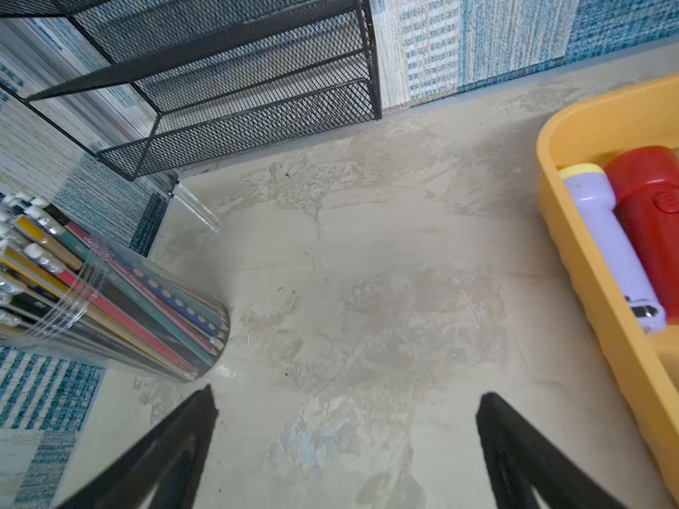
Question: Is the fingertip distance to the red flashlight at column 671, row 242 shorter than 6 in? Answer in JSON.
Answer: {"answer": false}

